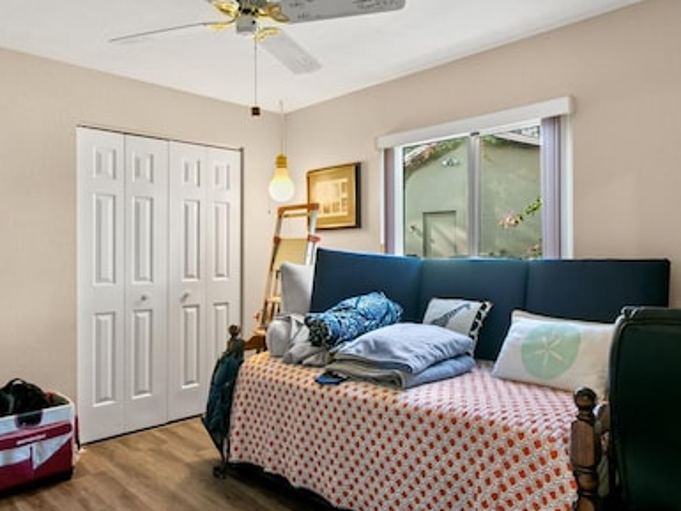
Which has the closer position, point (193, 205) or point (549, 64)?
point (549, 64)

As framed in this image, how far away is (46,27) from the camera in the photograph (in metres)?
2.81

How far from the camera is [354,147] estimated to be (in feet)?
13.1

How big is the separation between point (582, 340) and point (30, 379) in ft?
10.1

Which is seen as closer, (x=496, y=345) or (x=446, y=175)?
(x=496, y=345)

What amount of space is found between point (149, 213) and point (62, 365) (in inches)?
44.6

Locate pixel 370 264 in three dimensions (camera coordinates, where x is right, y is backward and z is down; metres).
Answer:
(0.19, -3.36, 0.05)

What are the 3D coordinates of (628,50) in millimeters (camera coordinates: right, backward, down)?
(1426, -2580, -1015)

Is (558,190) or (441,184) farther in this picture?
(441,184)

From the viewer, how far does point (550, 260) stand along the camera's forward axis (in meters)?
2.74

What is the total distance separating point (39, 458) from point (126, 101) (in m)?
2.26

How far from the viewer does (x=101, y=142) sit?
355 cm

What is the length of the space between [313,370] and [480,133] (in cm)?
177

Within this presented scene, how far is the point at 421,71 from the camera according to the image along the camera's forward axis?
3530 mm

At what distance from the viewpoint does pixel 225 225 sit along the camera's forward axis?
423cm

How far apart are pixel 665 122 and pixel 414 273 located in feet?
5.09

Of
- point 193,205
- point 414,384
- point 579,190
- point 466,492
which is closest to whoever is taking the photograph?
point 466,492

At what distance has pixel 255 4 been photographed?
2022 millimetres

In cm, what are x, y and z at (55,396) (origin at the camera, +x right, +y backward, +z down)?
(-168, -319, 83)

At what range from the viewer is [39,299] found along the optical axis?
3286mm

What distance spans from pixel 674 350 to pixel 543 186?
1.79 metres

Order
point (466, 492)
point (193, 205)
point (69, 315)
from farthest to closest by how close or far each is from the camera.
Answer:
point (193, 205), point (69, 315), point (466, 492)

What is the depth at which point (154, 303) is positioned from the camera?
12.5 feet
